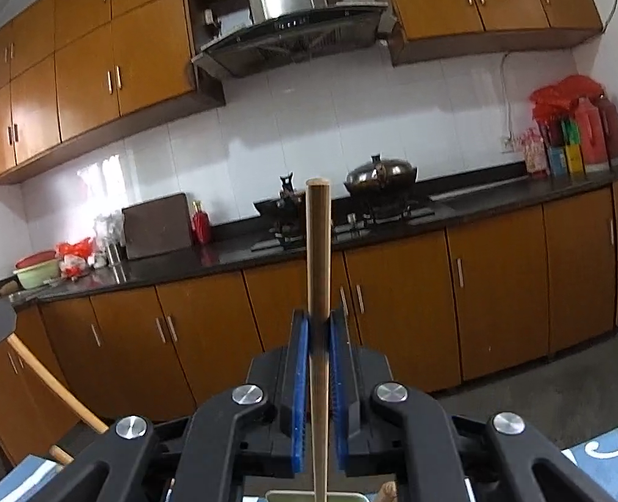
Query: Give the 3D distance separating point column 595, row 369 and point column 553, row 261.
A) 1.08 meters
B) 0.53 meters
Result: B
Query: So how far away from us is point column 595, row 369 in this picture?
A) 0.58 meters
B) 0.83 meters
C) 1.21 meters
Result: C
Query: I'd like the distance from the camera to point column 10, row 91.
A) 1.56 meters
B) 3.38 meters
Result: A
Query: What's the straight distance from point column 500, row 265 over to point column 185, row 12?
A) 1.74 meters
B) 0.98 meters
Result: A
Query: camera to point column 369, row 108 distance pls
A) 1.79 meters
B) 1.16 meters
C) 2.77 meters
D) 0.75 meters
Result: A
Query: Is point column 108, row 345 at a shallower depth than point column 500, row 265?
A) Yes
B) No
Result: B
